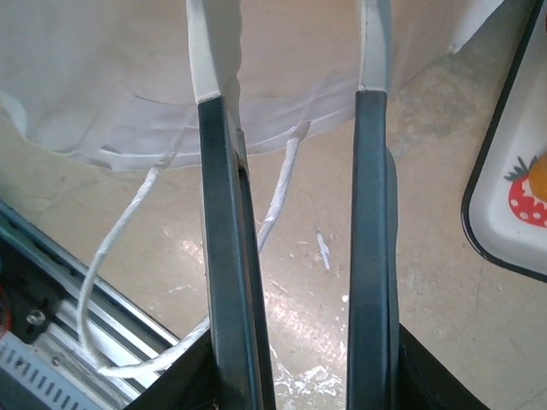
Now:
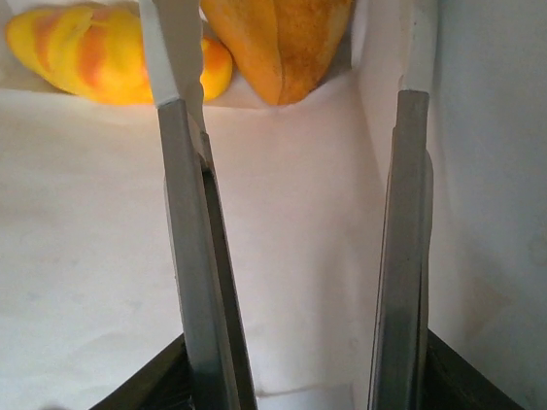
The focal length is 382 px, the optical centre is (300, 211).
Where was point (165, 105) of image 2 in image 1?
moved
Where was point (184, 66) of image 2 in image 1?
moved
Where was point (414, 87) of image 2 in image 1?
moved
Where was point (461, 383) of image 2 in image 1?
on the gripper
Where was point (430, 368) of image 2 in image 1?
on the gripper
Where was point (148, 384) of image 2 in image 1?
on the gripper
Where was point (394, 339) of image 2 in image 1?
on the gripper
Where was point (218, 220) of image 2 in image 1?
on the gripper
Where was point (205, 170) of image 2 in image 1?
on the gripper
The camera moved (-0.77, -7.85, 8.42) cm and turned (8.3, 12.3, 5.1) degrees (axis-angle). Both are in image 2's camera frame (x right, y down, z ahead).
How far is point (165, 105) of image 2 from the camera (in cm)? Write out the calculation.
In image 1: it moved, so can't triangulate
Estimated depth ~ 8.7 cm
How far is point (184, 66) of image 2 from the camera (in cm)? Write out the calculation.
In image 1: it moved, so can't triangulate
Estimated depth ~ 9.2 cm
